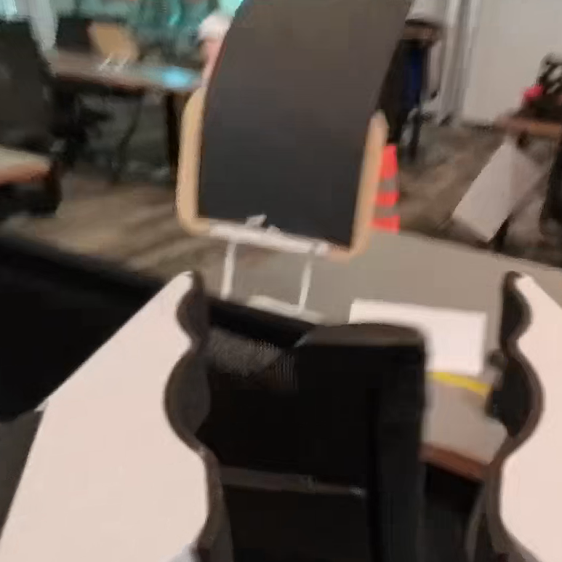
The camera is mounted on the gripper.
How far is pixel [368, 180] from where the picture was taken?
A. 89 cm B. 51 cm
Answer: A. 89 cm
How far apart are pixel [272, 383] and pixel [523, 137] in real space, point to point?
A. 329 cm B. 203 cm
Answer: A. 329 cm
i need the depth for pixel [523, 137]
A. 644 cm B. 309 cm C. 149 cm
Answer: B. 309 cm
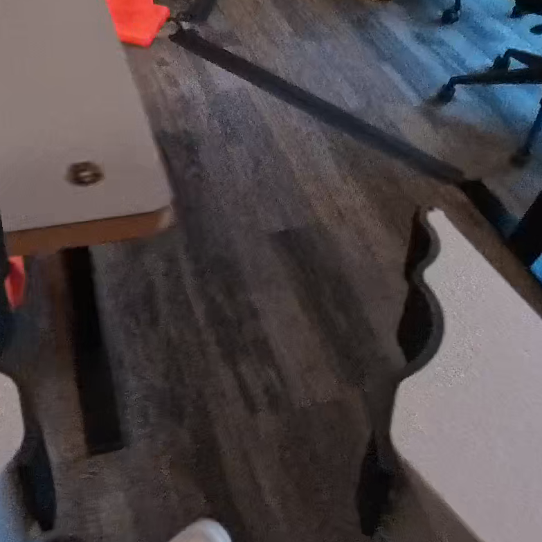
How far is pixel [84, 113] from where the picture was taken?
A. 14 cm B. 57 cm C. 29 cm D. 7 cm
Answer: B. 57 cm
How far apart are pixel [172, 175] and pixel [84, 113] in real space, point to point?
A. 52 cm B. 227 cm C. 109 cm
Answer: C. 109 cm
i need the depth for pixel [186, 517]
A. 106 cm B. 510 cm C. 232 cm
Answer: A. 106 cm
